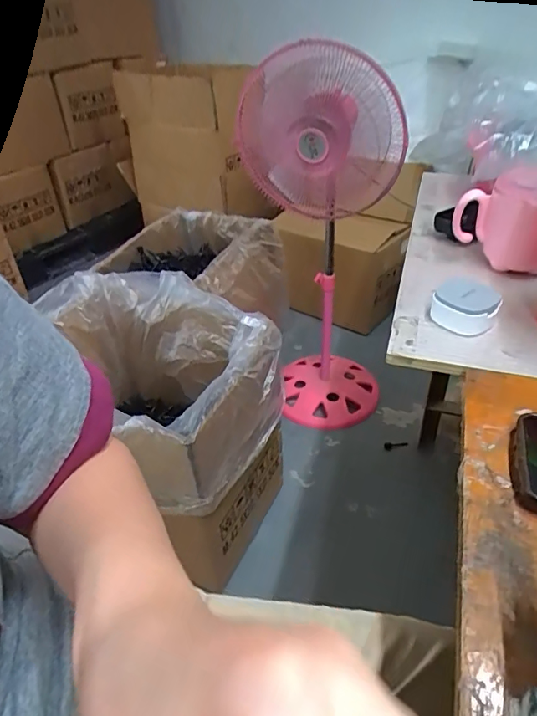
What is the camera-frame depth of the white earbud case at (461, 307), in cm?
45.7
